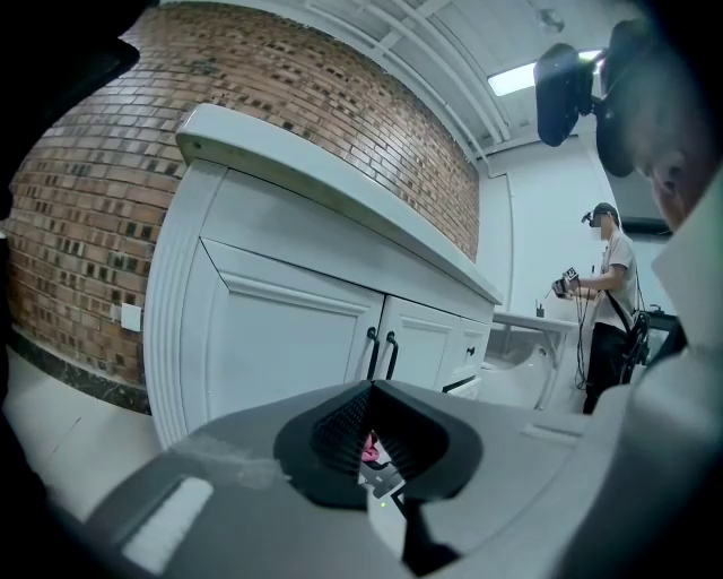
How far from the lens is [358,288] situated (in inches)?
10.40

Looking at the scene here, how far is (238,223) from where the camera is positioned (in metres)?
0.162

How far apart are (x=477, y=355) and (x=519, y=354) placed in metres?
0.714

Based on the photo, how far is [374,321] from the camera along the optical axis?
289mm

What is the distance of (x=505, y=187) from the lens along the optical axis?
4.564ft

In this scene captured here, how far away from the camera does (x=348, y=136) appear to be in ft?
2.278

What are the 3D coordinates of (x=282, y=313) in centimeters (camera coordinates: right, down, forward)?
(-10.7, 2.7, 20.5)

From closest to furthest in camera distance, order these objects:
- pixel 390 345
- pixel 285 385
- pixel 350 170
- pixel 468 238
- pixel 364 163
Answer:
1. pixel 350 170
2. pixel 285 385
3. pixel 390 345
4. pixel 364 163
5. pixel 468 238

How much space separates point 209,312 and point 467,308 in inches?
23.51

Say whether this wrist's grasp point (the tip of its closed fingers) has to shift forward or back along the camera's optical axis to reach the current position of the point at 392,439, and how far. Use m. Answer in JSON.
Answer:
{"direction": "back", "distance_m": 0.030}

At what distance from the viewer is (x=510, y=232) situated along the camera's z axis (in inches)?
52.61

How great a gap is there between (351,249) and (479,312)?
0.555m

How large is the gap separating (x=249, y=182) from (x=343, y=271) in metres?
0.172

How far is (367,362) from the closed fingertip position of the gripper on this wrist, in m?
0.189

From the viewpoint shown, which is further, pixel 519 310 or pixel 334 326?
pixel 519 310

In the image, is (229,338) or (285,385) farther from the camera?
(285,385)

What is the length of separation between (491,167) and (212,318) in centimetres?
267.0

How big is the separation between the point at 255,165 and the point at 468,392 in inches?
31.54

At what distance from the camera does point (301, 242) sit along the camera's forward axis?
0.206 m

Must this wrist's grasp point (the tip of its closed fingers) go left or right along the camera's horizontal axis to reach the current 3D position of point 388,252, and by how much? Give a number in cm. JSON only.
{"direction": "right", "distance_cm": 2.8}

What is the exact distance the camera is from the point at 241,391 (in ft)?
0.572

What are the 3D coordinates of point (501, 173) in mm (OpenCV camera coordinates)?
(1553, -1381, 1433)

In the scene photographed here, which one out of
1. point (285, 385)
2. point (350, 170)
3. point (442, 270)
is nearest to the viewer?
point (350, 170)

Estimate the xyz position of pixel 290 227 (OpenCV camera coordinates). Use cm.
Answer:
(-9.6, -8.1, 19.7)

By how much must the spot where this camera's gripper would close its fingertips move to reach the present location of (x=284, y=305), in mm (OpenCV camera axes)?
(-114, -36, 95)

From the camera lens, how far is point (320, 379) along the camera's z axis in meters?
0.241

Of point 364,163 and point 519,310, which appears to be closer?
point 364,163
